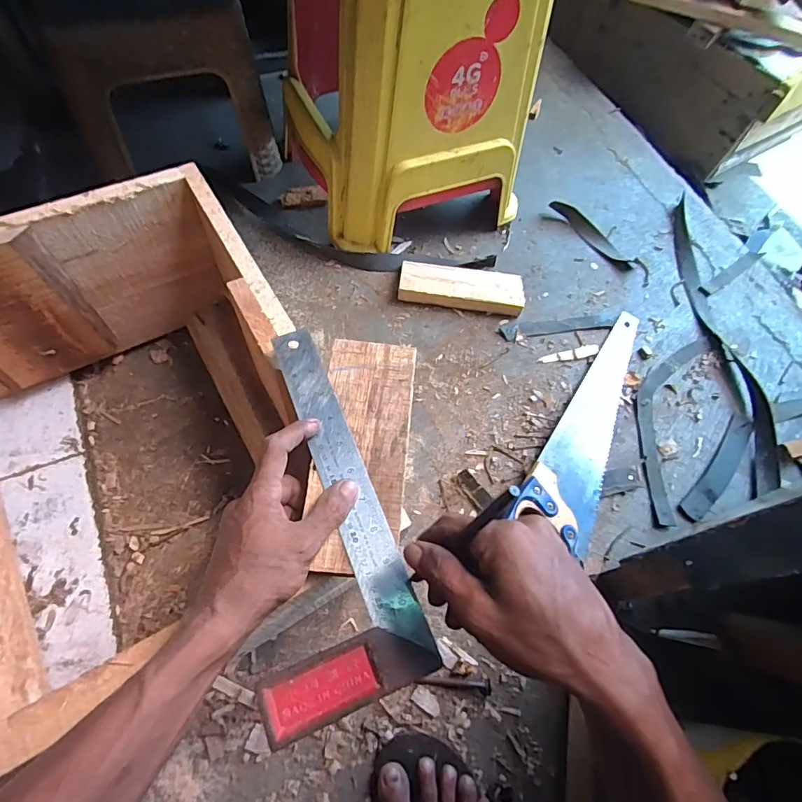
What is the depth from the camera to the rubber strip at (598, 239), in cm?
90.8
